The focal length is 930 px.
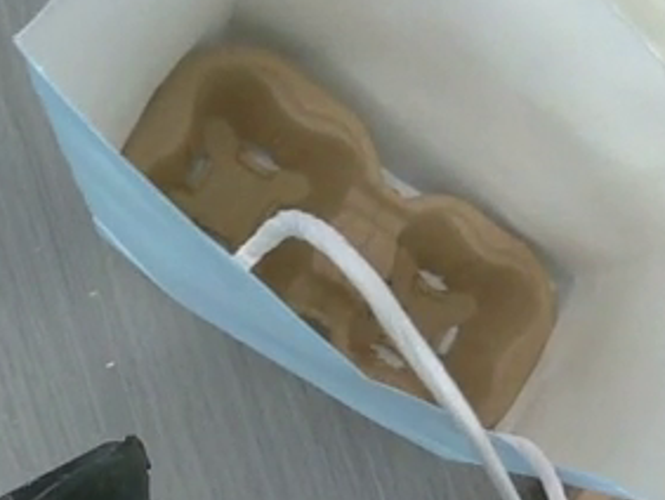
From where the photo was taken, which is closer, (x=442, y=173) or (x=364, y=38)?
(x=364, y=38)

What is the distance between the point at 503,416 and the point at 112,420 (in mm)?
190

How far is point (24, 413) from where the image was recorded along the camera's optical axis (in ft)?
1.448

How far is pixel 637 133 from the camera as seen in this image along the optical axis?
32.5 centimetres

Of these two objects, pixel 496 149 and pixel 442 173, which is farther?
pixel 442 173

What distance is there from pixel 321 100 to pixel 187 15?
0.084 metres

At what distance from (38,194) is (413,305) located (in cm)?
19.0

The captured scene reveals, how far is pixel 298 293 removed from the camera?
424 millimetres

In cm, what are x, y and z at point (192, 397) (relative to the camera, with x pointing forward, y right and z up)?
(45.6, -6.8, -7.3)

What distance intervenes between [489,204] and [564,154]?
0.092 metres

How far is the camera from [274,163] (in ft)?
1.491

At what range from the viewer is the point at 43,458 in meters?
0.440

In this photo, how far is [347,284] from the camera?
419 mm

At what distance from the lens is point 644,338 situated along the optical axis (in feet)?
1.136

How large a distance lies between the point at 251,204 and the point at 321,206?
3.5cm

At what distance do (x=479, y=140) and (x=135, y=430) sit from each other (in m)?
0.212

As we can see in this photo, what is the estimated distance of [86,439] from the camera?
1.457ft

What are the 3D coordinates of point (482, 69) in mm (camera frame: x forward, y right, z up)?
(358, 58, 68)

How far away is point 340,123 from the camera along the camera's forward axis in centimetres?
42.4

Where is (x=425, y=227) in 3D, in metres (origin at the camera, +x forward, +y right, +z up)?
(0.447, 0.045, 0.010)

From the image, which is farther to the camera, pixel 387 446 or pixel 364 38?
pixel 387 446
